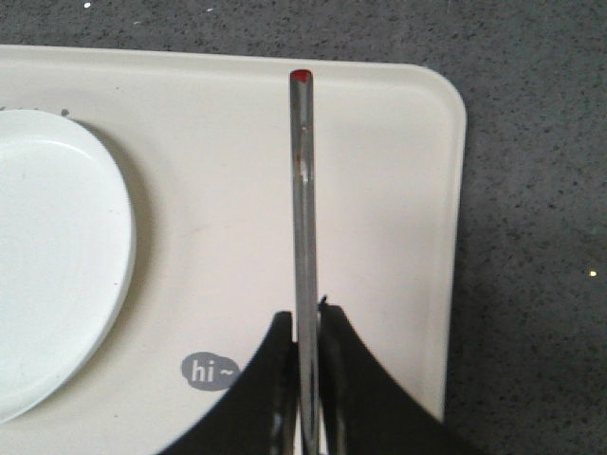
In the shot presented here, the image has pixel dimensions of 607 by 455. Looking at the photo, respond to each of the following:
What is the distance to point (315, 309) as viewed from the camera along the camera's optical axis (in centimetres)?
11.4

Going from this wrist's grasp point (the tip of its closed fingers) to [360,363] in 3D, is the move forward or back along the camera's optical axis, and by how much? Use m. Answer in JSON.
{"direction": "back", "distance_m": 0.031}

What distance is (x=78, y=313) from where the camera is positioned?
0.259m

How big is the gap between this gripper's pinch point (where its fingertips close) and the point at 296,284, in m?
0.018

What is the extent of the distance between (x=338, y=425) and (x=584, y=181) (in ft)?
0.710

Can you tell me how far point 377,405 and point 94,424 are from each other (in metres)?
0.220

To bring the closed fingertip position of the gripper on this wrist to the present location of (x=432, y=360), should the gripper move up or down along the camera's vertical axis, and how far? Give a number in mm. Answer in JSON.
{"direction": "down", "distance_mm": 34}

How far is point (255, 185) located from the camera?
26.7 centimetres

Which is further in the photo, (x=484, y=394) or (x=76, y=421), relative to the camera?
(x=76, y=421)

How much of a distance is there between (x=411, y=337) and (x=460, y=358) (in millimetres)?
24

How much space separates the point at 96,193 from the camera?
27.7 cm

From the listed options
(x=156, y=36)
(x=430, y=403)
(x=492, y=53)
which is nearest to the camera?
(x=430, y=403)

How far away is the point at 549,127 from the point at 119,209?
0.236 meters

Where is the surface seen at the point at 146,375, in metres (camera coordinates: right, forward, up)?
(-0.080, 0.245, -0.083)

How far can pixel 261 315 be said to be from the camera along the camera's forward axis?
244 mm

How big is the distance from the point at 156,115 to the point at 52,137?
64 mm

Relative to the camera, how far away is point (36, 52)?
12.55 inches

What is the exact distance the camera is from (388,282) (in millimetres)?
237

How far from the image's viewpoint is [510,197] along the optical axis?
24.1 centimetres

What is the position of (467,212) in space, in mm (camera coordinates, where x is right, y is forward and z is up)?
(86, 243, 2)

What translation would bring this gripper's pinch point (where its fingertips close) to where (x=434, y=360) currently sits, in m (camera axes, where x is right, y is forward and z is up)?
(0.058, 0.097, -0.034)

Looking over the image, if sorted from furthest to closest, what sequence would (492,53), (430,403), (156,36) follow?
(156,36) → (492,53) → (430,403)

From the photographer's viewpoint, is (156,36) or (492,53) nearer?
(492,53)

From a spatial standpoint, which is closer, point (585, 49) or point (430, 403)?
point (430, 403)

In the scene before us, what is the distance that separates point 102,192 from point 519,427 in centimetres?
24.7

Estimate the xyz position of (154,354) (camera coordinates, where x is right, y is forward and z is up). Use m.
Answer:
(-0.077, 0.247, -0.073)

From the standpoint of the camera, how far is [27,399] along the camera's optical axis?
242 millimetres
